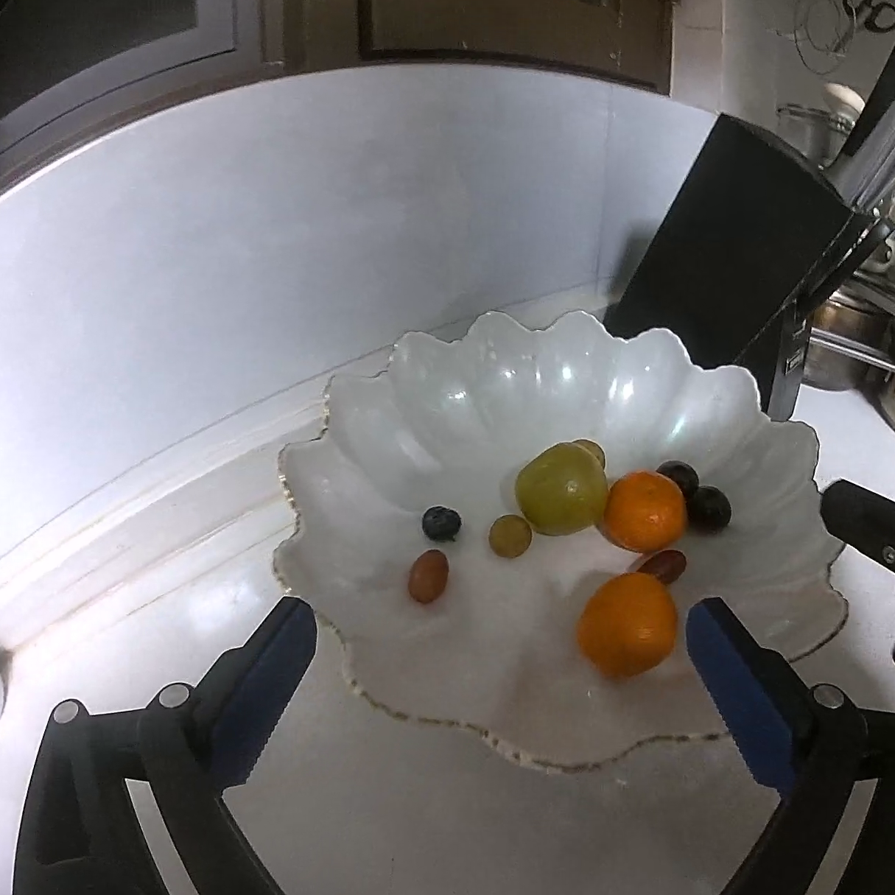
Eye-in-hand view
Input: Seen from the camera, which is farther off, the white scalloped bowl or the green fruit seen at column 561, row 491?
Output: The white scalloped bowl
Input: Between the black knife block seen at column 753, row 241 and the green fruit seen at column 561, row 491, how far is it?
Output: Roughly 20.3 centimeters
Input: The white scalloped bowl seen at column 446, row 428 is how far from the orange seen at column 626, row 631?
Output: Roughly 17.0 centimeters
